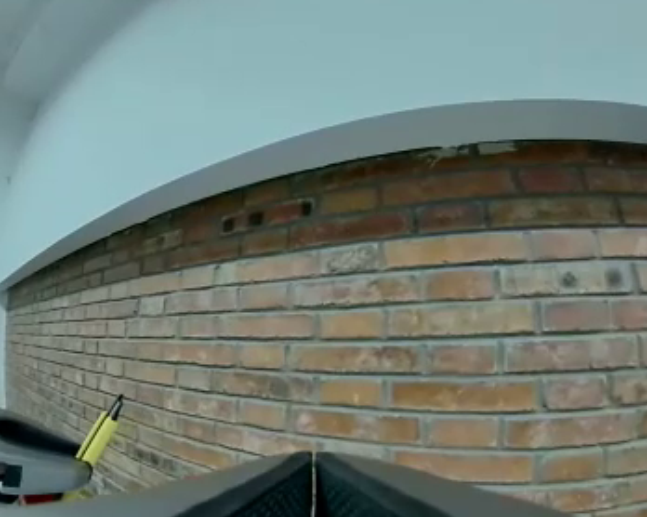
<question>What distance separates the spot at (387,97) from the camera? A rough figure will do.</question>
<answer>39 centimetres</answer>
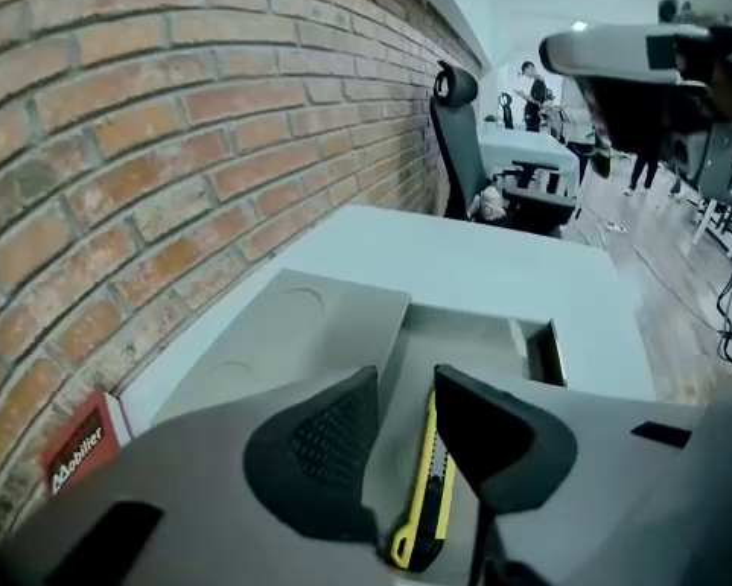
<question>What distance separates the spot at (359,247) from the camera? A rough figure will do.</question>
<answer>41 centimetres</answer>
